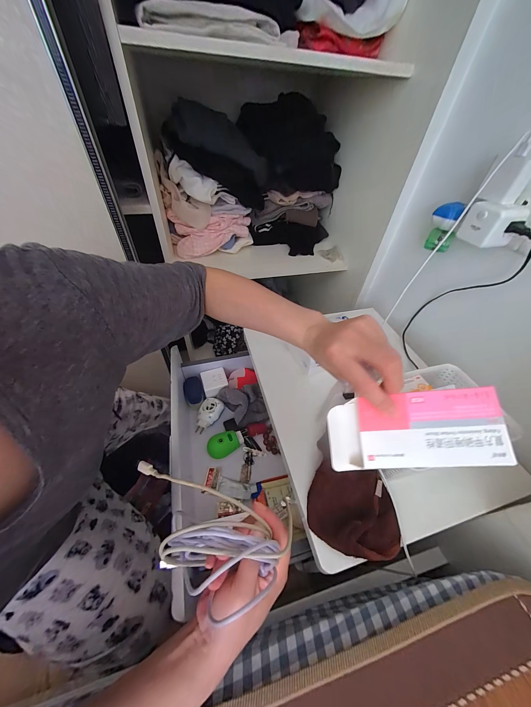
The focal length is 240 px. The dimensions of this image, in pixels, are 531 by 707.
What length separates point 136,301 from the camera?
25.1 cm

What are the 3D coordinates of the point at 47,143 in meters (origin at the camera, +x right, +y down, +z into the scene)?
(-0.334, -0.322, 0.369)

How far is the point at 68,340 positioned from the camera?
0.626 feet

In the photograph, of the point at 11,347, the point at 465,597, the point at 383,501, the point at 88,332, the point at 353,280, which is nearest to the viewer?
the point at 11,347

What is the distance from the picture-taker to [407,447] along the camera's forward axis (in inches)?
9.15

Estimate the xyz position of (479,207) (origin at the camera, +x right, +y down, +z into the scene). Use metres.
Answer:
(0.345, -0.236, 0.389)

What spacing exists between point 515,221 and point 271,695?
25.67 inches

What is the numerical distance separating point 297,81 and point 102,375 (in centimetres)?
91.7

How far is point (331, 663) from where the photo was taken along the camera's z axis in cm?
23.4

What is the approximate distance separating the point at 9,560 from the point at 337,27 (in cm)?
92.9

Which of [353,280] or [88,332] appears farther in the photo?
[353,280]

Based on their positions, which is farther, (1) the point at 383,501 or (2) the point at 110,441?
(2) the point at 110,441

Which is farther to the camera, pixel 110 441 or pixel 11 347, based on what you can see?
pixel 110 441

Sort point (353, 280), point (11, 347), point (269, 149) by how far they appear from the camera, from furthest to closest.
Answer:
point (353, 280) → point (269, 149) → point (11, 347)

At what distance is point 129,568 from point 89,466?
0.856 feet

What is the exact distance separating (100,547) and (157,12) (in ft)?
2.813

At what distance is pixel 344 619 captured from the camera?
27.5 centimetres

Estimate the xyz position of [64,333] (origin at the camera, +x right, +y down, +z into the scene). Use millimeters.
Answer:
(-156, -15, 186)

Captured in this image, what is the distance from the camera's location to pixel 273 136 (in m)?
0.678

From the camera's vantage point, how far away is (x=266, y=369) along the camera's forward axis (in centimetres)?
61.9

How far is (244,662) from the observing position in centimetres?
25.5

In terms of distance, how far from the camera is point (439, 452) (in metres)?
0.228

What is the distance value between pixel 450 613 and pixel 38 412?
0.450 m
